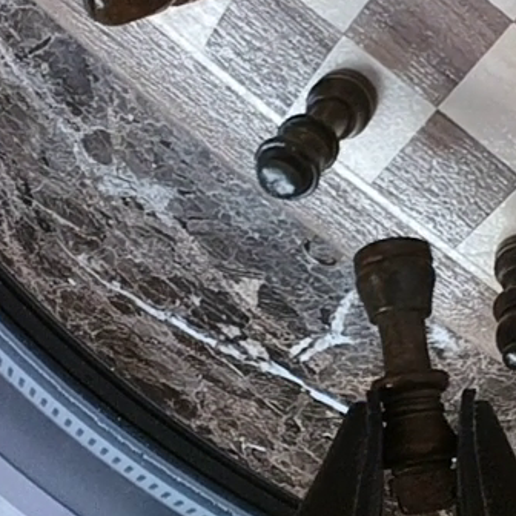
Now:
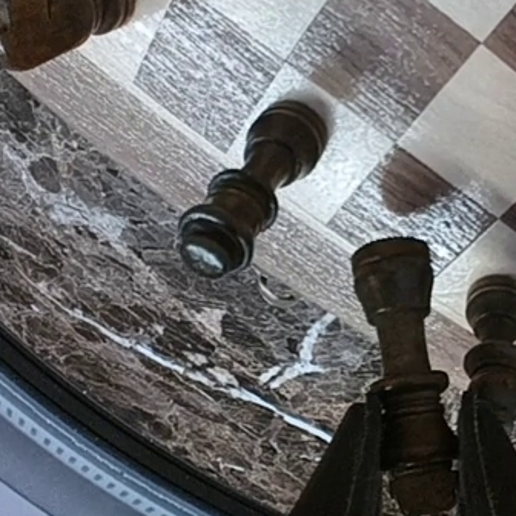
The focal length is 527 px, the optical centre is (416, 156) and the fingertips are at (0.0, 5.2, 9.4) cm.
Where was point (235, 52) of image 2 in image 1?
[298, 26]
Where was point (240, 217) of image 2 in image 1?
[311, 148]
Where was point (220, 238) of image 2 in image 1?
[293, 163]
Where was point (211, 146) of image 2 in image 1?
[270, 111]
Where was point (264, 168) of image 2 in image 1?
[326, 117]
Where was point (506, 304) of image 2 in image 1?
out of view
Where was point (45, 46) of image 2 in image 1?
[134, 7]
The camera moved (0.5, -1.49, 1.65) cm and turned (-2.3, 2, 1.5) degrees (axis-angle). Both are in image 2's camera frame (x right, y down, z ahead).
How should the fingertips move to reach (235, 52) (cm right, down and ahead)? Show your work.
Same point in image 1: (298, 26)
Lens distortion: large, but it has little effect on this depth
With the camera's turn undone = (298, 26) rotated by (2.3, -2, -1.5) degrees = (273, 6)
Shift in y = 6 − 52 = -46 px
Pixels from centre = 6 − 156 = -150 px
Depth = (focal length × move down − pixels from centre × move ahead) / shift = (527 × (-1.49) − (-150) × 1.65) / (-46) = (-785.23 − (-247.5)) / (-46) = -537.73 / (-46) = 11.7 cm
Right of the camera ≈ -4.2 cm
Down from the camera ≈ -2.4 cm
Offset = (right, down, depth) − fingertips = (-4.2, -2.4, 11.7) − (0.0, 5.2, 9.4) = (-4.2, -7.6, 2.3) cm
Between the fingers? no
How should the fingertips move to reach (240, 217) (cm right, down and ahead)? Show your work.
Same point in image 1: (311, 148)
Lens distortion: small
With the camera's turn undone = (311, 148) rotated by (2.3, -2, -1.5) degrees = (291, 130)
Shift in y = 130 − 217 = -87 px
Pixels from centre = 130 − 156 = -26 px
Depth = (focal length × move down − pixels from centre × move ahead) / shift = (527 × (-1.49) − (-26) × 1.65) / (-87) = (-785.23 − (-42.9)) / (-87) = -742.33 / (-87) = 8.5 cm
Right of the camera ≈ -3.0 cm
Down from the camera ≈ 1.0 cm
Offset = (right, down, depth) − fingertips = (-3.0, 1.0, 8.5) − (0.0, 5.2, 9.4) = (-3.0, -4.2, -0.9) cm
Between the fingers? no
